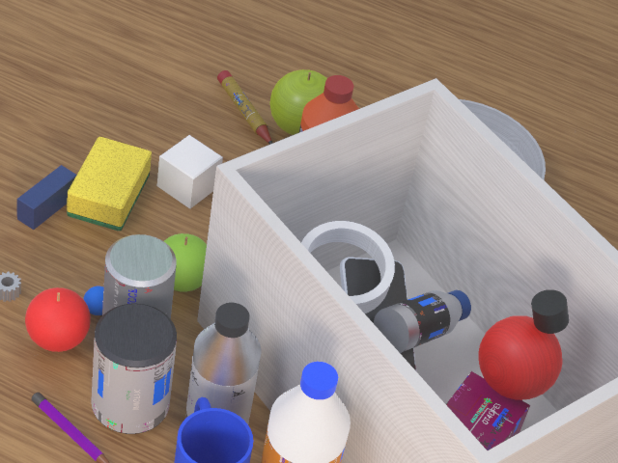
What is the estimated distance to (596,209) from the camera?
171.8cm

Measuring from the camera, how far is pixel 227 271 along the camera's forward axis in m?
1.431

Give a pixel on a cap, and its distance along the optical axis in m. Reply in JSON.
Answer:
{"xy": [549, 312], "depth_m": 1.355}

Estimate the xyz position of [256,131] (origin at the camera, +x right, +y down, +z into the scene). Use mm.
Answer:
(-60, -113, 1720)

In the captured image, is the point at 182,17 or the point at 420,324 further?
the point at 182,17

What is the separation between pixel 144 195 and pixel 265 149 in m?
0.284

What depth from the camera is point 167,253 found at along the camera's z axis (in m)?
1.423

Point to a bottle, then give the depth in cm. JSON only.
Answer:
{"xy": [225, 363], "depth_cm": 134.8}

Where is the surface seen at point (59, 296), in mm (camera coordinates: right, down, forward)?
(-237, 62, 1444)

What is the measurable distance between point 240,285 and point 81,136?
0.365m

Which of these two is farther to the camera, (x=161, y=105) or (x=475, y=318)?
(x=161, y=105)

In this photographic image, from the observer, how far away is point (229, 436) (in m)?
1.349

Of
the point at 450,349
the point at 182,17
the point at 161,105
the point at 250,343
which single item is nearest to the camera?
the point at 250,343

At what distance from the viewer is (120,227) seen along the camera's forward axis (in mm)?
1595

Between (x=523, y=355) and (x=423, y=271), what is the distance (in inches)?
10.61

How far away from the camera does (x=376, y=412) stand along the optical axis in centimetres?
129.3

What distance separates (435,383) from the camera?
151.2 cm

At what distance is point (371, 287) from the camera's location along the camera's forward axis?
1456 millimetres

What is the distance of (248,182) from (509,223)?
0.852 ft
